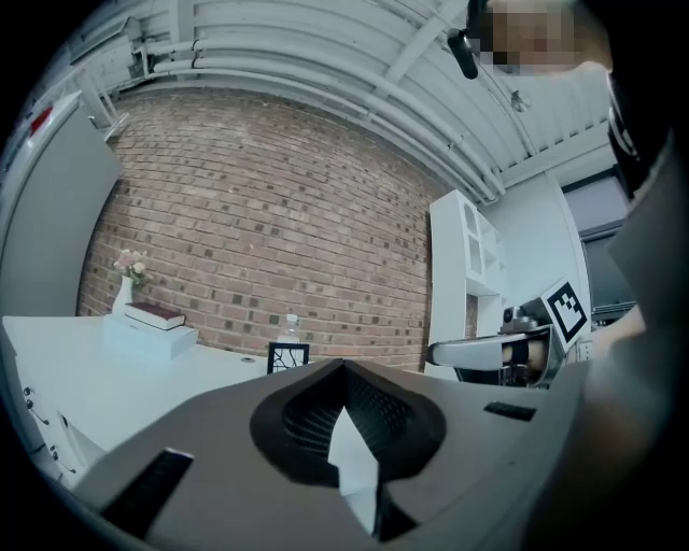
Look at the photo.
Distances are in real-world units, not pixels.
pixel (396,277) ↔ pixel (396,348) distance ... 0.452 metres
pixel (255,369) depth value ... 0.489 metres
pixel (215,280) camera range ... 0.616 metres
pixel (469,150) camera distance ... 1.099 metres
